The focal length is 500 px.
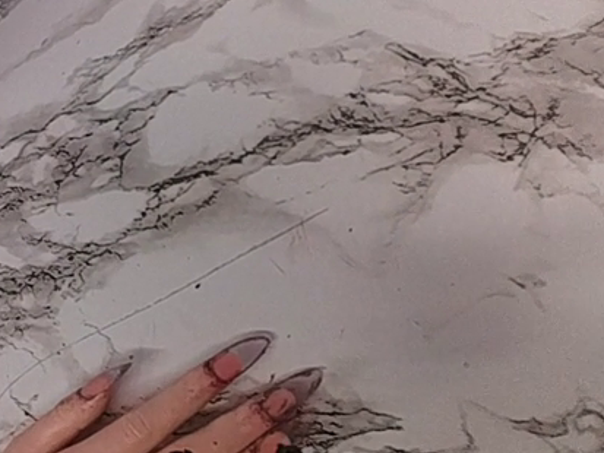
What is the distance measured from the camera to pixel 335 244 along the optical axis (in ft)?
0.639

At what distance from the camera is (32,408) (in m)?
0.207

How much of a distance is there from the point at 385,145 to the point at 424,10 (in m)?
0.071

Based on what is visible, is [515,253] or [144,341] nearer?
[515,253]

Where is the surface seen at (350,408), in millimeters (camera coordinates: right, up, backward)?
(19, -66, -175)

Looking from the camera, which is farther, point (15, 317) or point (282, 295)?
point (15, 317)

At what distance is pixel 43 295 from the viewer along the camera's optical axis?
0.734ft

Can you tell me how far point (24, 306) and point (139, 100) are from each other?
0.400 feet

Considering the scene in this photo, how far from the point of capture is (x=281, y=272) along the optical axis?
19.7 cm

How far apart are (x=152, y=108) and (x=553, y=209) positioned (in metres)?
0.188

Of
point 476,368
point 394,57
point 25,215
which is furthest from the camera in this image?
point 25,215

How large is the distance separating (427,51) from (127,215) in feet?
0.507

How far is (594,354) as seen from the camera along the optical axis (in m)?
0.158

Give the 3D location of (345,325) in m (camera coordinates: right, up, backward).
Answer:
(0.017, -0.036, -0.185)

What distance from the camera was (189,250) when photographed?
210mm

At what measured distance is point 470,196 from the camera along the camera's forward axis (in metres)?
0.186

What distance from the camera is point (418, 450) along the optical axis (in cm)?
16.4

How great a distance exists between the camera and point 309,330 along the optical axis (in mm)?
188

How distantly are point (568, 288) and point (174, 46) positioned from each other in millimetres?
216

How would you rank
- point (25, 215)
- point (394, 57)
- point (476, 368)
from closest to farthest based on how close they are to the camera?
point (476, 368), point (394, 57), point (25, 215)

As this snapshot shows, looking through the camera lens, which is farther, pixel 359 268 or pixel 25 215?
pixel 25 215

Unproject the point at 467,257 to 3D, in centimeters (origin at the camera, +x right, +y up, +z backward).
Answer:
(6.1, -1.2, -18.0)
